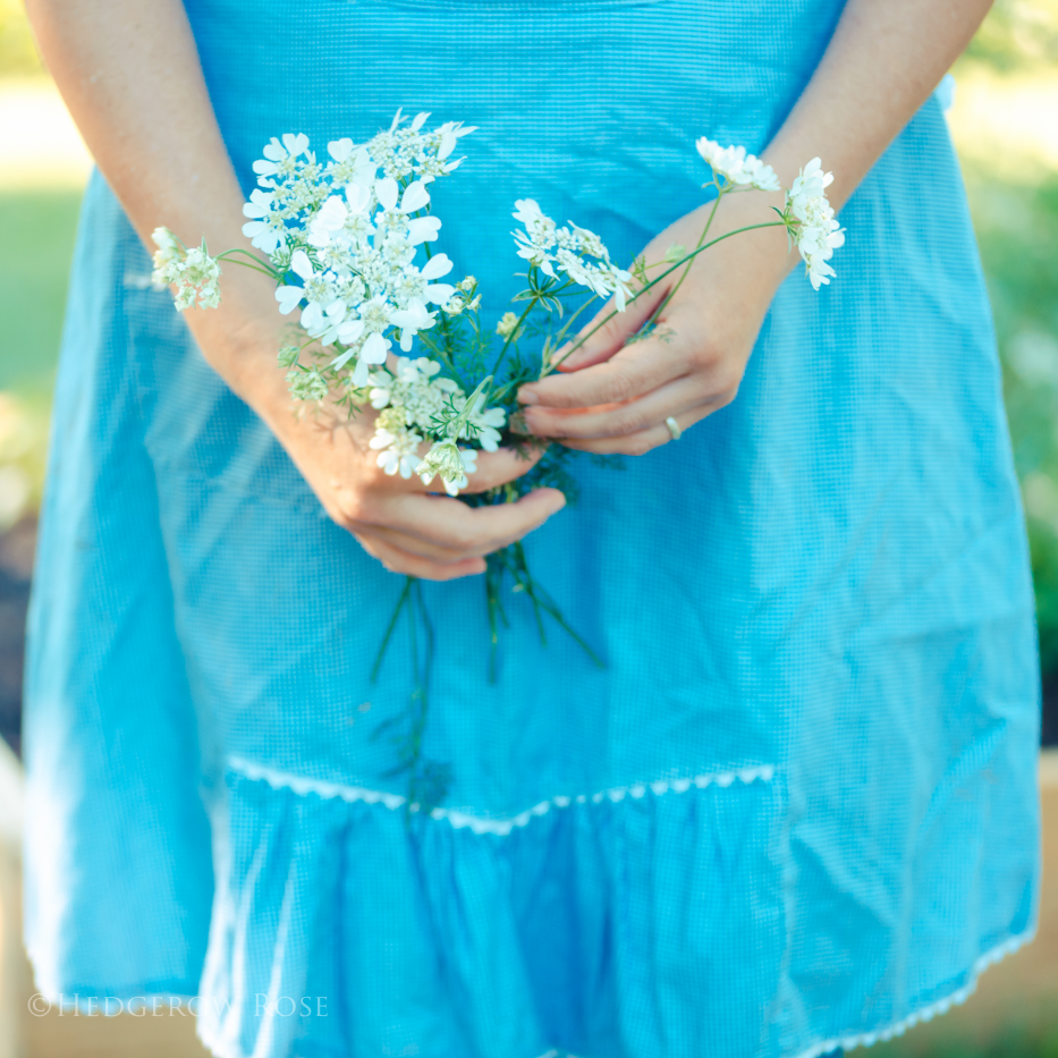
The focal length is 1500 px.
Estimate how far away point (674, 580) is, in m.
0.807
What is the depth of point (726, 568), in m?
0.784
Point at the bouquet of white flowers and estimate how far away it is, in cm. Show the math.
Location: (409, 298)
Endpoints: (177, 304), (829, 276)
Span in the image = sqrt((829 - 177)^2 + (304 - 276)^2) = 653 px
Real span ≈ 27.5 cm
Depth = focal length * real span / span in the image = 1500 * 27.5 / 653 = 63.2 cm
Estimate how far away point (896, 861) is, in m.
0.819
